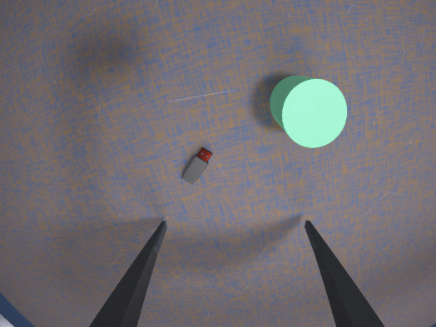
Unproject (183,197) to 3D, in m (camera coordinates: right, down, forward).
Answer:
(-0.026, 0.025, 0.174)

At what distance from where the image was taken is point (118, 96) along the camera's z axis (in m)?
0.145

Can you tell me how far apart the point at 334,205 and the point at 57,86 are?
235 millimetres

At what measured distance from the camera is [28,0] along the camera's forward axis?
0.113m

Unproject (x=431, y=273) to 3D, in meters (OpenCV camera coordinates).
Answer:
(0.315, 0.171, 0.225)

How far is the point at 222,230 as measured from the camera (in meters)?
0.185

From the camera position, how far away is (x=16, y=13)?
117 mm

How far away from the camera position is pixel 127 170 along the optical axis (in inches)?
6.56

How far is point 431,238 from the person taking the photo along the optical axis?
19.4 centimetres

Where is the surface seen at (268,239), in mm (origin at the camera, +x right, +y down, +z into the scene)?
(42, 63, 188)

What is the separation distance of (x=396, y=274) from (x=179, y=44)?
13.39 inches

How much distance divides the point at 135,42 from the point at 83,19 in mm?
46

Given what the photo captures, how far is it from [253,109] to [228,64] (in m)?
0.032

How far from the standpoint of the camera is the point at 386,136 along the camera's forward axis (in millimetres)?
149

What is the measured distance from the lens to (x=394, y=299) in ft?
0.800

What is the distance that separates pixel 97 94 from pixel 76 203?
0.099 meters

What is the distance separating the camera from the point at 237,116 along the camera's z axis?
0.148 meters

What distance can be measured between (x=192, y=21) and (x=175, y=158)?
9.1cm
